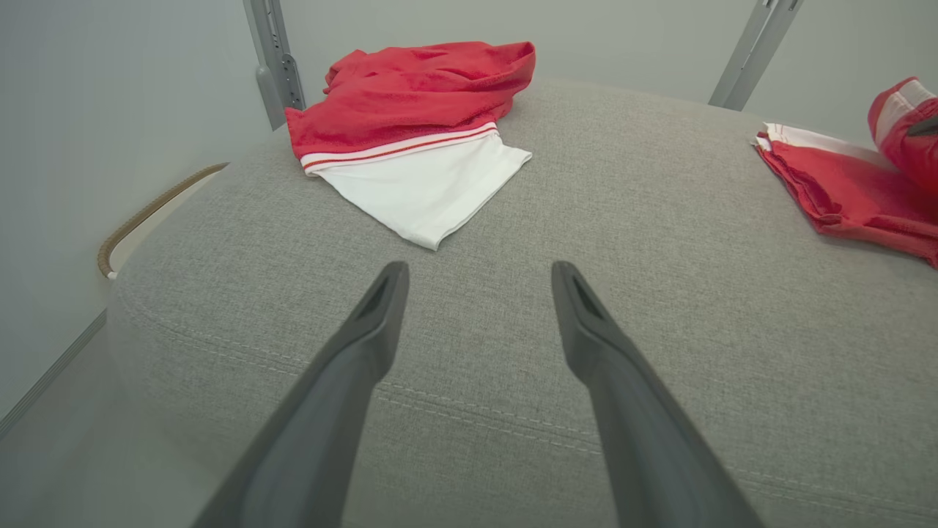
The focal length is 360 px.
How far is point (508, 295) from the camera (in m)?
0.22
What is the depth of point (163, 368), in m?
0.21
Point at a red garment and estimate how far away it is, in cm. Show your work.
Pixel: (405, 92)
Endpoints: (286, 119), (533, 72)
Size in pixels = sqrt((533 - 286)**2 + (119 - 72)**2) = 251 px
True size ~ 22.4 cm
Depth = focal length * true size / size in pixels = 360 * 22.4 / 251 = 32.1 cm
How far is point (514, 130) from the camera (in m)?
0.34
